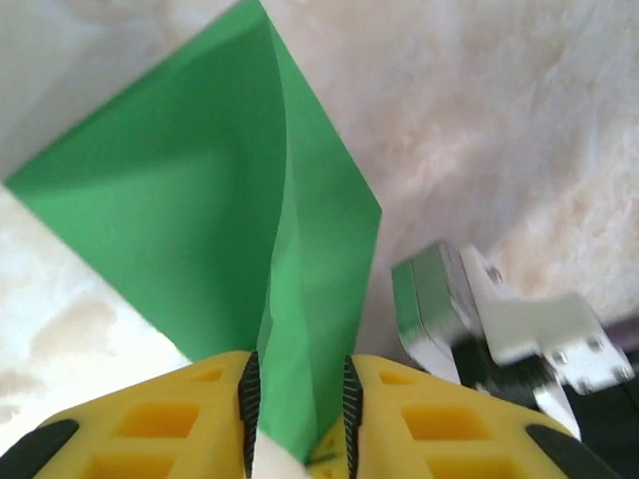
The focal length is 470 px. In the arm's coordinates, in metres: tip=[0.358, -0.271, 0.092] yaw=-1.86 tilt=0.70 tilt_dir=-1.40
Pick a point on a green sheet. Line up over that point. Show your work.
Green sheet: at (213, 195)
Going straight down, the gripper lands at: (161, 276)
Offset right in the picture: about 0.020 m
Offset up in the picture: about 0.026 m
Picture right, in the arm's axes = (cos(yaw), sin(yaw)) = (cos(-1.86), sin(-1.86)) = (-0.285, -0.958)
Picture up, in the arm's axes = (-sin(yaw), cos(yaw)) = (0.958, -0.285)
Move = offset right * picture right + offset up * picture up = 0.020 * (-0.285, -0.958) + 0.026 * (0.958, -0.285) = (0.019, -0.027) m
New position = tip + move = (0.358, -0.271) + (0.019, -0.027) = (0.377, -0.298) m
Length of the move = sqrt(0.019^2 + (-0.027)^2) = 0.033 m
Lined up already (within 0.02 m)? 0.033 >= 0.02, so no
